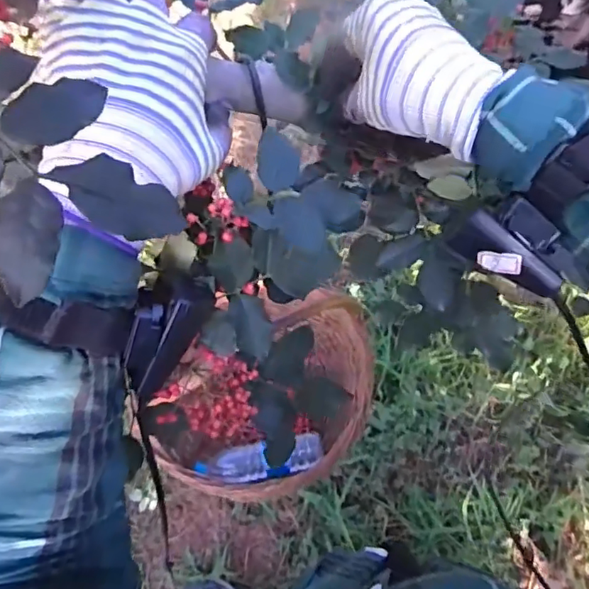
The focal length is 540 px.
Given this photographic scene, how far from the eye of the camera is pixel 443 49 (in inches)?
12.28

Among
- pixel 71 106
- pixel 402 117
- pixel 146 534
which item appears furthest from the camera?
pixel 146 534

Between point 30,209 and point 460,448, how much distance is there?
5.008 feet

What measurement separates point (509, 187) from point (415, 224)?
7.7 centimetres

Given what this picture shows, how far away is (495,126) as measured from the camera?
289mm

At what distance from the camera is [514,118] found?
0.286 metres

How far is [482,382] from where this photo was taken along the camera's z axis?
1566mm

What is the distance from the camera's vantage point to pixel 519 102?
0.285 metres

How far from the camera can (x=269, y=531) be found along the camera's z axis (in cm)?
144.8

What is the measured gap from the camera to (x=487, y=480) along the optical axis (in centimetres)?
143.2

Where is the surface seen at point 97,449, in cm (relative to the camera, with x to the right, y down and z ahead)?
(-10.8, 8.5, 29.4)

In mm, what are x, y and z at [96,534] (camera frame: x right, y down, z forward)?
(-113, 137, 307)

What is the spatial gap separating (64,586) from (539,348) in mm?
1619

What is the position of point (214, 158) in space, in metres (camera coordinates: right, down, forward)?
(-0.046, -0.079, 0.311)

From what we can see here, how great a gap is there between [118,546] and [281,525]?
1.228 meters

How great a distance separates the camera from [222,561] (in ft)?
4.558

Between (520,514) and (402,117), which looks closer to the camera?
(402,117)

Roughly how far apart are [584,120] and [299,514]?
4.482 feet

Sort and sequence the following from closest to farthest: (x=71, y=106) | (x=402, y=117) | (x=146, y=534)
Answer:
(x=71, y=106), (x=402, y=117), (x=146, y=534)

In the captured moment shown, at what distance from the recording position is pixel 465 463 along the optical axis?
59.58 inches

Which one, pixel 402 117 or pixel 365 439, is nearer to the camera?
pixel 402 117

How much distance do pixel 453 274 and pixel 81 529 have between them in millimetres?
275

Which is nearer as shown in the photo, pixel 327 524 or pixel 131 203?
pixel 131 203
